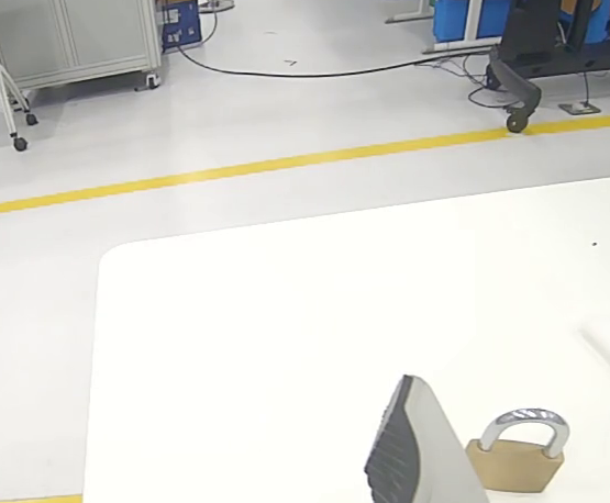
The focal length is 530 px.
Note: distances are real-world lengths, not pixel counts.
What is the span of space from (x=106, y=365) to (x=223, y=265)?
14.7 centimetres

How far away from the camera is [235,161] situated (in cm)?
225.4

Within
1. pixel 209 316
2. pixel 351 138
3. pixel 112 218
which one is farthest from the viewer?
pixel 351 138

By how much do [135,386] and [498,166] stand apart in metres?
1.983

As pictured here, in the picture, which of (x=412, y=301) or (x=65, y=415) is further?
(x=65, y=415)

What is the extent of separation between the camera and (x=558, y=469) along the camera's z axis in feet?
1.078

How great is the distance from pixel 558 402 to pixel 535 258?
15.0 centimetres

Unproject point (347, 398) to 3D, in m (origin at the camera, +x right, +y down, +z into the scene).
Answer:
(0.030, 0.097, 0.360)

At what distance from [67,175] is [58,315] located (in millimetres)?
976

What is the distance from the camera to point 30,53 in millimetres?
2847

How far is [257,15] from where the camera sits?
406.9 cm

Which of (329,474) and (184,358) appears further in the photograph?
(184,358)

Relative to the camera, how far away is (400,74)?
2.938m

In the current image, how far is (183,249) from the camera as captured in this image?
1.611 feet

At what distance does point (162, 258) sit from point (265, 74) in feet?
9.026

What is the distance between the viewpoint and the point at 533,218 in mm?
540

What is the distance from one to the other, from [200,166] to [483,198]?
5.886 feet

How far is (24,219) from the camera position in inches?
75.81

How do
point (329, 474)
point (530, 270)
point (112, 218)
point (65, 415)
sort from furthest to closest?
1. point (112, 218)
2. point (65, 415)
3. point (530, 270)
4. point (329, 474)

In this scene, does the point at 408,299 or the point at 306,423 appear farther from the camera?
the point at 408,299

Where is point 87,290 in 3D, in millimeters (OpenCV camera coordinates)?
(-669, 106, 1575)

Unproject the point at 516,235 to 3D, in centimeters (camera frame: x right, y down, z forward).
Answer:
(17.3, -1.0, 51.7)

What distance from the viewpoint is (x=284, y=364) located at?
383 mm
